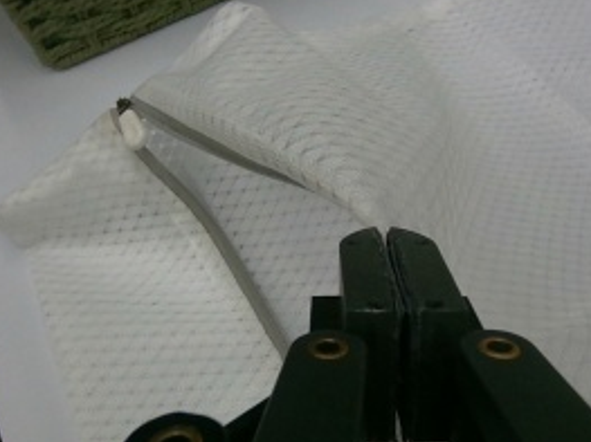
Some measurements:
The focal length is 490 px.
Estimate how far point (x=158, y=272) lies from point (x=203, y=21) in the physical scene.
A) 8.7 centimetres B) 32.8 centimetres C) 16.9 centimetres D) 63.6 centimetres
C

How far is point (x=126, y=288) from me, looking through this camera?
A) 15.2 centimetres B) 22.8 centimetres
B

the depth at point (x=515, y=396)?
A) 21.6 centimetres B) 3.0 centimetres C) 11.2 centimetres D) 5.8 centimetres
D

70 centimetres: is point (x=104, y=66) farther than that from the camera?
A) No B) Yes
A

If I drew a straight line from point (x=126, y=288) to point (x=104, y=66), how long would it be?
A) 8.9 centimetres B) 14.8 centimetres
B

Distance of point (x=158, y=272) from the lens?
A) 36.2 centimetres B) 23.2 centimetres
B

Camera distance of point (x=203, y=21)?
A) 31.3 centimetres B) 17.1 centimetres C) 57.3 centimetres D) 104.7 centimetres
A

